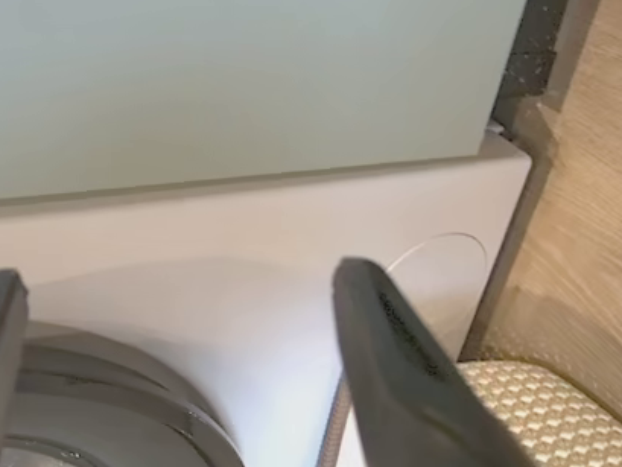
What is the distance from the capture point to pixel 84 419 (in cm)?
46.9

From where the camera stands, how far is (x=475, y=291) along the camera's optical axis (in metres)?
0.628

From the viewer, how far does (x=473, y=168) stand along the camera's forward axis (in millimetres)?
551

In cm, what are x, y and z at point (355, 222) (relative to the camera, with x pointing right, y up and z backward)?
(2.8, 0.7, -52.1)

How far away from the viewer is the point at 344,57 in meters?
0.445

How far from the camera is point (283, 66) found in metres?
0.428

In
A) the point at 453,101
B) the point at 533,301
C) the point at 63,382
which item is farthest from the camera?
the point at 533,301

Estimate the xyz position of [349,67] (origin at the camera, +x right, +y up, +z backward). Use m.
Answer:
(0.021, 0.098, -0.450)

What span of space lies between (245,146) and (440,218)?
179 mm

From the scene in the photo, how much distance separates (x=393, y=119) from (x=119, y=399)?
0.246 m

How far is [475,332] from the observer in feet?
2.225

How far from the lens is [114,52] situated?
373mm

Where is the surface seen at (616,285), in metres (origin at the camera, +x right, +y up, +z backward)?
(0.210, -0.036, -0.566)

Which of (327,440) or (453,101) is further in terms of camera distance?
(327,440)

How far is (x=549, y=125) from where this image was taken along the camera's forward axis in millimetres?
592

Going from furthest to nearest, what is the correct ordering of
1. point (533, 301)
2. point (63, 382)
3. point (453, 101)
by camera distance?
point (533, 301), point (453, 101), point (63, 382)

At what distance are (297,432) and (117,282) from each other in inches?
9.40

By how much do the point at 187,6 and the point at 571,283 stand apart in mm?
371

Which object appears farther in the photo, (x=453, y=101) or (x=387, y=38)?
(x=453, y=101)

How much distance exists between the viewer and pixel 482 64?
49.9 centimetres

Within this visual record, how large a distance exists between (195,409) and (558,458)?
0.763 feet

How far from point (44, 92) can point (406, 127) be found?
0.777ft
